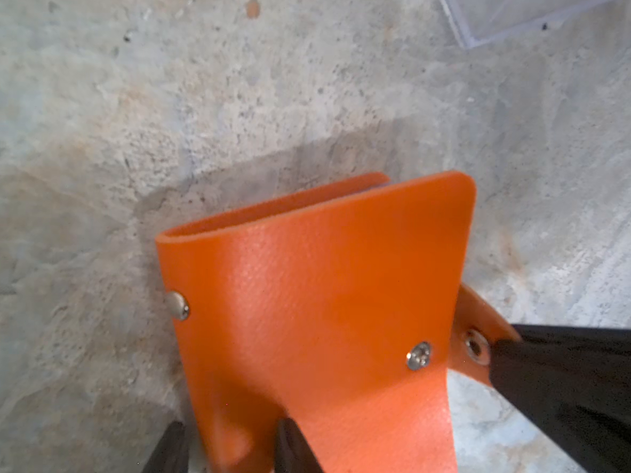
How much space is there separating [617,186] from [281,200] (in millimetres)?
161

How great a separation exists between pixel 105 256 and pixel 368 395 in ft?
0.26

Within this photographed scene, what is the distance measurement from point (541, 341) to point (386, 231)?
2.03 inches

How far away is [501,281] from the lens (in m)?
0.15

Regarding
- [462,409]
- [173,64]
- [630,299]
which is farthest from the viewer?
[630,299]

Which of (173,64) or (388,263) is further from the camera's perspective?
(388,263)

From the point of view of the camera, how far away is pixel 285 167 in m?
0.09

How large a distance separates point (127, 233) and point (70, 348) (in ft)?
0.09

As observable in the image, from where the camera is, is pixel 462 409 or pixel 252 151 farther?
pixel 462 409

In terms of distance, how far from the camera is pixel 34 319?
2.56 inches

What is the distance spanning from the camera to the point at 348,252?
0.09 meters

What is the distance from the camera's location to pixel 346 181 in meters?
0.10

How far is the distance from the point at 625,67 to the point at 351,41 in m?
0.13

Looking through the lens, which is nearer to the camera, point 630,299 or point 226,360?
point 226,360

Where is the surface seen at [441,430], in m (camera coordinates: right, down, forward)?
(0.037, 0.056, 0.124)

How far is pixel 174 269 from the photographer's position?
2.75 inches

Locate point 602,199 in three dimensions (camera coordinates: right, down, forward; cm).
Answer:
(11.4, -1.4, 18.1)

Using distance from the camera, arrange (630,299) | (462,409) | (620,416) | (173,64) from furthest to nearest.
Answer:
(630,299)
(462,409)
(620,416)
(173,64)

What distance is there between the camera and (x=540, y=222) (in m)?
0.16

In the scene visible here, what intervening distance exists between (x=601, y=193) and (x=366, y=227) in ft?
0.45

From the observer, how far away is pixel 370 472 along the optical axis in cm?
11.3

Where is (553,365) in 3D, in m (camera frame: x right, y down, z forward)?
(0.054, 0.029, 0.102)

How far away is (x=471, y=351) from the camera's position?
118 millimetres
